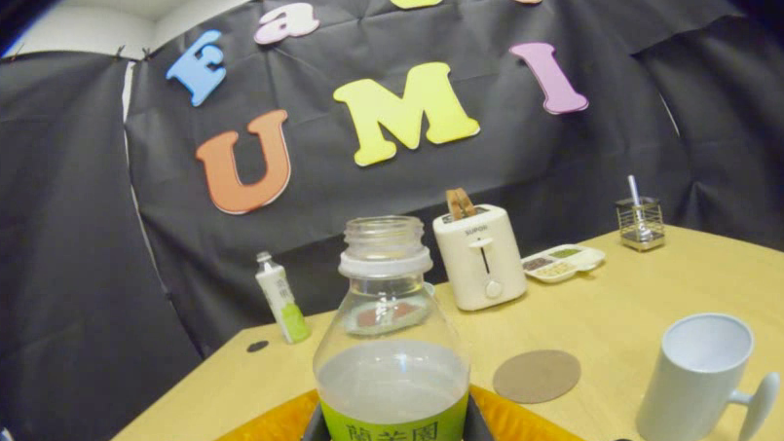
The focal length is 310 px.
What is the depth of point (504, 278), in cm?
47.1
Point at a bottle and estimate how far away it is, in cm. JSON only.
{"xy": [392, 360], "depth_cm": 10.0}
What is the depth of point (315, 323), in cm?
65.7
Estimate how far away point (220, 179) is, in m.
0.751
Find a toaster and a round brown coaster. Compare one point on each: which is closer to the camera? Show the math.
Toaster: at (479, 248), depth: about 46.5 cm
Round brown coaster: at (535, 378), depth: about 28.4 cm
Compare the depths: 28.4 < 46.5
Closer to the camera: round brown coaster
